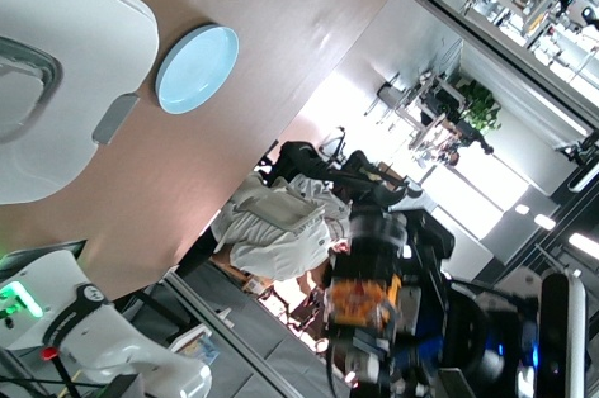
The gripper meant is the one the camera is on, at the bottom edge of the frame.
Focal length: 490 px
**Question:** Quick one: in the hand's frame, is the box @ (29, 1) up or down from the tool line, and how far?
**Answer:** 189 millimetres up

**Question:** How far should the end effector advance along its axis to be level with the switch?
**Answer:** 133 millimetres

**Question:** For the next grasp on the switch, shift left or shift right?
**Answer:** Right

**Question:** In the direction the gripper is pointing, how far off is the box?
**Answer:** 218 millimetres

